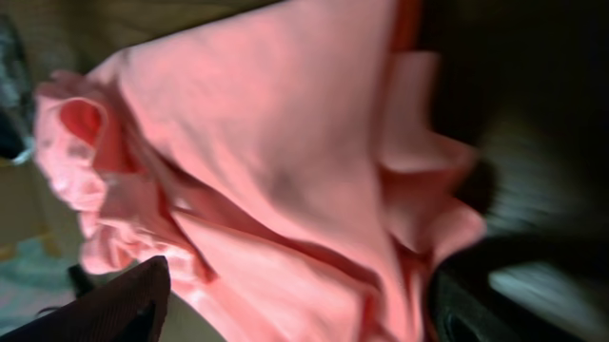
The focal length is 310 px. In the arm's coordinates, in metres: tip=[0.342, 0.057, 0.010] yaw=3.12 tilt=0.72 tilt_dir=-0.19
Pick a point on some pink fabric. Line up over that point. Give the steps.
Pink fabric: pixel (235, 160)
Where the gripper would land: (334, 258)
Gap right in the image ≈ -0.055 m
Gap up in the image ≈ 0.025 m
Image right, in the arm's axes = (cos(yaw), sin(yaw)) = (cos(3.12), sin(3.12)) = (-1.000, 0.022)
Image up, in the arm's axes = (-sin(yaw), cos(yaw)) = (-0.022, -1.000)
Move = gap right · image right + gap up · image up = -0.055 · (-1.000, 0.022) + 0.025 · (-0.022, -1.000) = (0.054, -0.026) m
New position = tip + move = (0.342, 0.057) + (0.054, -0.026) = (0.396, 0.031) m
Distance to move = √(0.054² + (-0.026)²) = 0.060 m
Lined up already (within 0.02 m)? 0.060 ≥ 0.02, so no
